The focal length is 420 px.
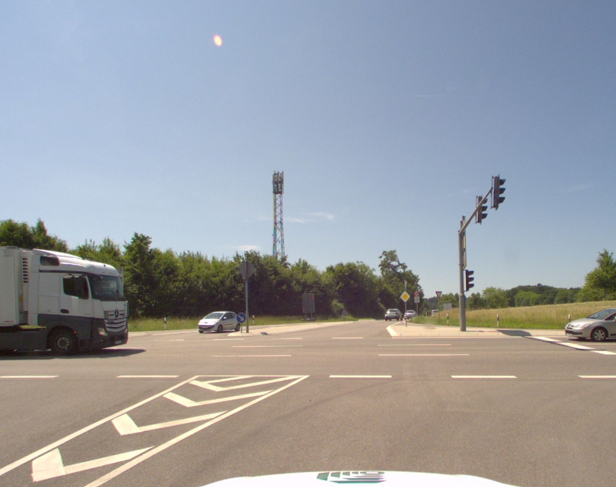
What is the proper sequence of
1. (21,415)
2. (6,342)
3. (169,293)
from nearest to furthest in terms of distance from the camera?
(21,415) → (6,342) → (169,293)

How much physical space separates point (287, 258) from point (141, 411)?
65.4m

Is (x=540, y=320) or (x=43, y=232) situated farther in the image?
(x=43, y=232)

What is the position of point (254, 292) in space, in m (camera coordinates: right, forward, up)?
(-7.33, 59.74, -6.93)

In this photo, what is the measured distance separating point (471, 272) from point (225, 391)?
1778 cm

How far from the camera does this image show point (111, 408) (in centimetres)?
681

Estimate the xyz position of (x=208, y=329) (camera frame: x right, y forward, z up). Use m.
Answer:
(-6.56, 28.11, -5.78)

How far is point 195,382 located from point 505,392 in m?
6.63

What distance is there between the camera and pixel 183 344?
19476 mm

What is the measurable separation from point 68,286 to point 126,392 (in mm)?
9238

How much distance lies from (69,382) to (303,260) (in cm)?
6625

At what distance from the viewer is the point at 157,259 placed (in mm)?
55313

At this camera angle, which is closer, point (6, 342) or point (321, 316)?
point (6, 342)

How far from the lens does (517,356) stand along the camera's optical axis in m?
12.3

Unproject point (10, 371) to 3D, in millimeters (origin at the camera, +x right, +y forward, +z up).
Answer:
(-8341, 12132, -3605)

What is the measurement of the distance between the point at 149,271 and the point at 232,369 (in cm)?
4537

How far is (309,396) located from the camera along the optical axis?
7401mm

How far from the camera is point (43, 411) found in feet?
22.2

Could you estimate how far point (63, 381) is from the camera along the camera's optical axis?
10148mm

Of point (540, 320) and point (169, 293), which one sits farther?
point (169, 293)

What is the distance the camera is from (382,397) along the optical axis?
7.05 meters

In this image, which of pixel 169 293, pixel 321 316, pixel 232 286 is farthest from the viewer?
pixel 321 316

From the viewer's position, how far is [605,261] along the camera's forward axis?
72.2 meters
